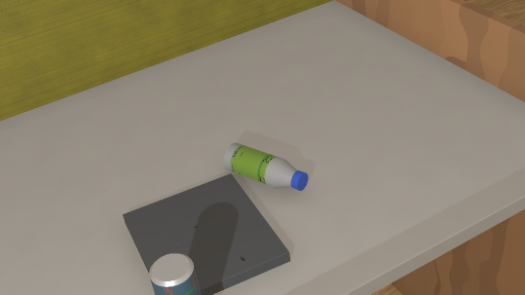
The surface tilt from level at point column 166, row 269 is 0 degrees.
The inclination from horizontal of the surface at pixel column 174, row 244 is 0 degrees.
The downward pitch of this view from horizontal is 36 degrees.
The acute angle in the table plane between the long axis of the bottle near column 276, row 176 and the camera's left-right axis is 36 degrees.
